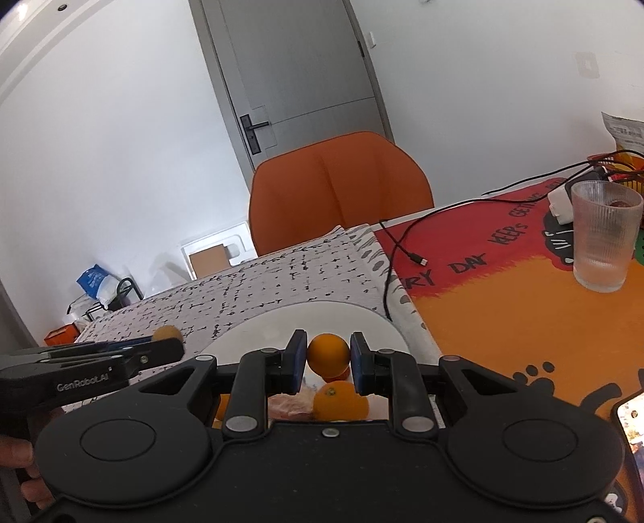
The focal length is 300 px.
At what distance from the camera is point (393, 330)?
22.5 centimetres

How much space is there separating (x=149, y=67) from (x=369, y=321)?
1.925 meters

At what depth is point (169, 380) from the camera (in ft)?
0.241

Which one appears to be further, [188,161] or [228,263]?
[228,263]

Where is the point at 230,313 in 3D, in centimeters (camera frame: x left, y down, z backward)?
(13.7, 6.5, -39.0)

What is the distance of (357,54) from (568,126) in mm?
1364

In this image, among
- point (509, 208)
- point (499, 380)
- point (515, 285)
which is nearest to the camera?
point (499, 380)

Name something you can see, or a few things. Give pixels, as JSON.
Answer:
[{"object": "ribbed glass", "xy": [606, 235]}]

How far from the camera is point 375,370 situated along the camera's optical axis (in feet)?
0.309

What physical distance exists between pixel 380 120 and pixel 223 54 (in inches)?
39.19

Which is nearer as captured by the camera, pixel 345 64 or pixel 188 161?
pixel 345 64

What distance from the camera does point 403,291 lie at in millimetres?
310

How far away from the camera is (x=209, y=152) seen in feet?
5.036

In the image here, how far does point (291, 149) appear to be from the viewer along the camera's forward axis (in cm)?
158.8

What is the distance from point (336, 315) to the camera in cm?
27.1

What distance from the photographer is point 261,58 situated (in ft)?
4.413

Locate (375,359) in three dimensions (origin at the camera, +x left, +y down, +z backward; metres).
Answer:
(-0.015, 0.032, -0.099)

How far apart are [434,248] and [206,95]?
5.246 ft
